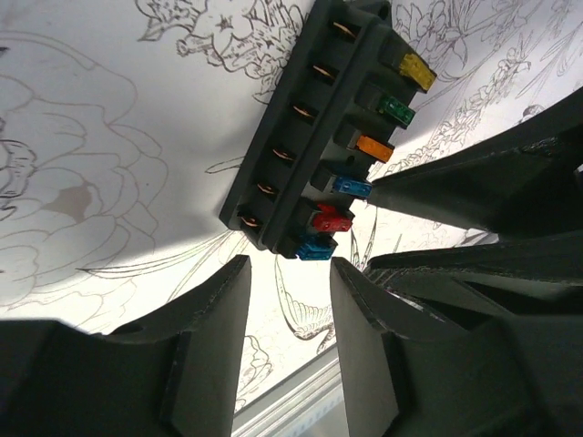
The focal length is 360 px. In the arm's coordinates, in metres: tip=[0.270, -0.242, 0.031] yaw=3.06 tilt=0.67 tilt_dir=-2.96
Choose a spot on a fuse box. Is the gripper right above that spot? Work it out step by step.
Fuse box: pixel (301, 137)
Where the gripper would land: (244, 229)
Offset right in the image ≈ 0.018 m
Offset up in the image ≈ 0.050 m
Image right, in the arm's axes = (cos(yaw), sin(yaw)) = (cos(3.06), sin(3.06)) = (-0.997, 0.082)
Image up, in the arm's axes = (-sin(yaw), cos(yaw)) = (-0.082, -0.997)
Move = offset right · image right + offset up · image up = 0.018 · (-0.997, 0.082) + 0.050 · (-0.082, -0.997) = (-0.022, -0.048) m
Target = tip + move = (0.270, -0.242) + (-0.022, -0.048) = (0.248, -0.290) m
Distance to move = √((-0.022)² + (-0.048)²) = 0.053 m
Lined up (within 0.02 m)? 0.053 ≥ 0.02, so no
